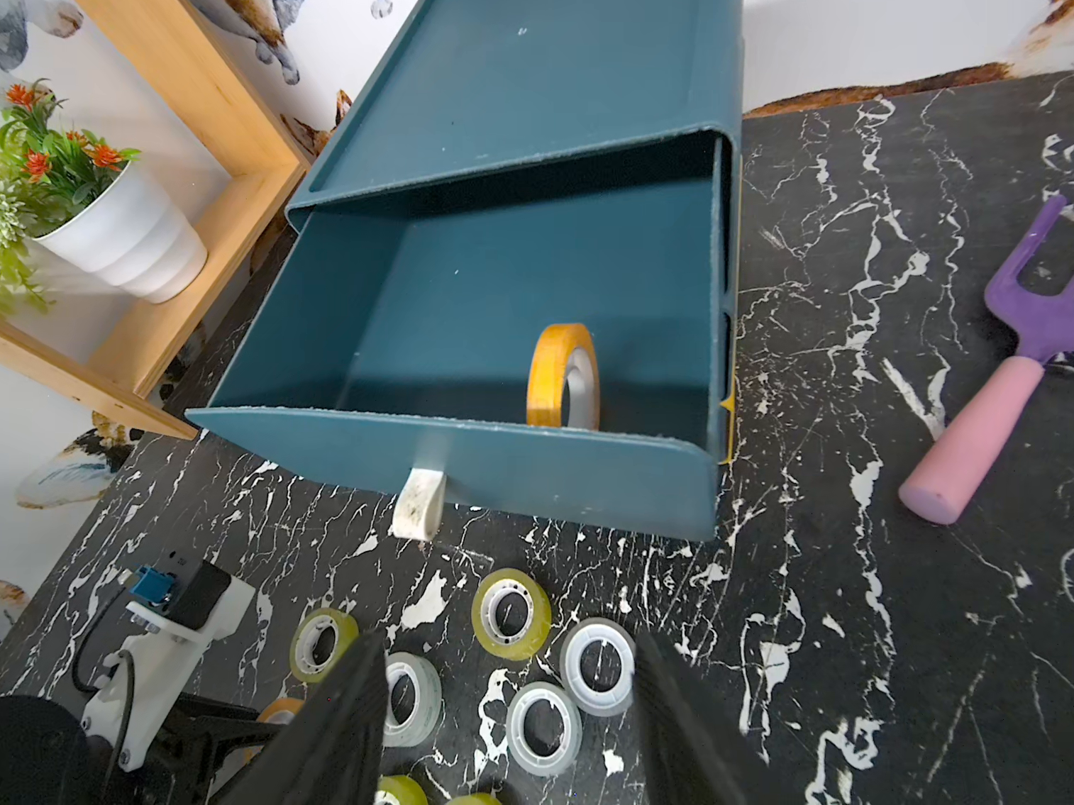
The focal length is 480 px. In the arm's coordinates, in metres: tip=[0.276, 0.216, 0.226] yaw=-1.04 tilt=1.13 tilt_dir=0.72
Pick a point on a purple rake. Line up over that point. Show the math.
Purple rake: at (1053, 324)
Where the gripper would land: (659, 724)
Error right in the picture ~ 0.252 m
Error up in the picture ~ 0.175 m
Picture right, in the arm's axes = (cos(yaw), sin(yaw)) = (cos(-1.04), sin(-1.04)) = (0.506, -0.862)
Picture up, in the arm's axes = (-sin(yaw), cos(yaw)) = (0.862, 0.506)
Move = error right * picture right + error up * picture up = 0.252 * (0.506, -0.862) + 0.175 * (0.862, 0.506) = (0.278, -0.129) m
Goal = tip + move = (0.276, 0.216) + (0.278, -0.129) = (0.554, 0.087) m
Distance to move = sqrt(0.278**2 + (-0.129)**2) = 0.306 m
Already lined up (within 0.02 m)? 0.306 >= 0.02, so no
